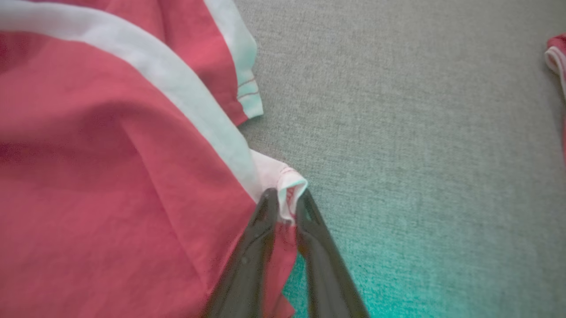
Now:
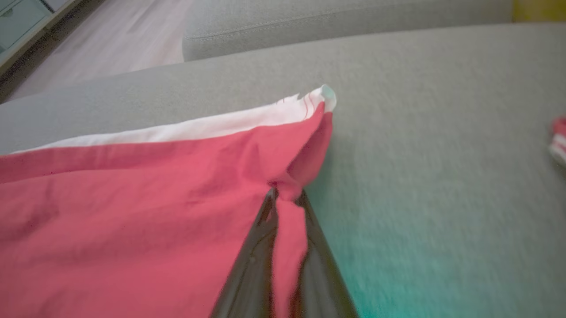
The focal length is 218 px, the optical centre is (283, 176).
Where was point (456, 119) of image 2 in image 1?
[469, 22]
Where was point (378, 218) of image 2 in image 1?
[402, 74]
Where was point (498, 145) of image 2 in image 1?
[499, 46]
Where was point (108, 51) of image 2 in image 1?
out of view
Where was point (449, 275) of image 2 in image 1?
[456, 118]
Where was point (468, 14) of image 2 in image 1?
out of view
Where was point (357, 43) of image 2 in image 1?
out of view
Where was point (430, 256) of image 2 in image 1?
[441, 104]
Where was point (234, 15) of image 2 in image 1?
out of view
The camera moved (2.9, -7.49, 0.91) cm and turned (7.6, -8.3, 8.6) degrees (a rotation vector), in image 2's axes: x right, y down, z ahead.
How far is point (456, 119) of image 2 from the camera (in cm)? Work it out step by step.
Same point in image 1: (469, 22)
Lens distortion: too large to triangulate
Depth by eye ~ 13.2 cm
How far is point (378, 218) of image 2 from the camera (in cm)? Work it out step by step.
Same point in image 1: (402, 74)
Lens distortion: small
Without the rotation = (402, 74) rotated by (-7.6, 8.3, -8.6) degrees = (422, 81)
Parallax in y = 81 - 218 = -137 px
Pixels from centre = 81 - 176 = -95 px
Depth = (focal length * move down - pixels from centre * move ahead) / parallax = (218 * (-7.49) - (-95) * 0.91) / (-137) = (-1632.82 - (-86.45)) / (-137) = -1546.37 / (-137) = 11.3 cm
